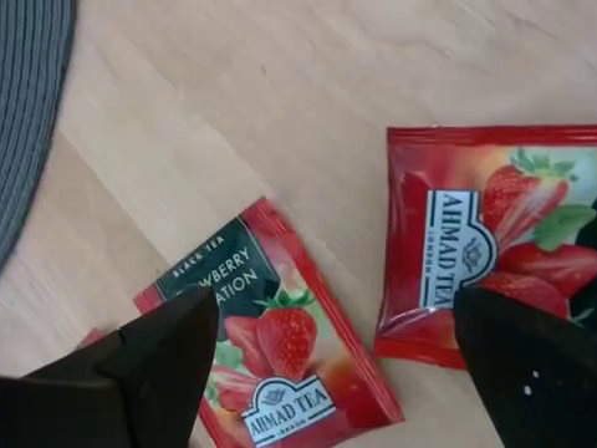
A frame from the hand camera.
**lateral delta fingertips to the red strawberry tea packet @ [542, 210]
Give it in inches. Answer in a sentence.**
I need to move sideways to line up with the red strawberry tea packet @ [542, 210], and the move is 1.7 inches right.

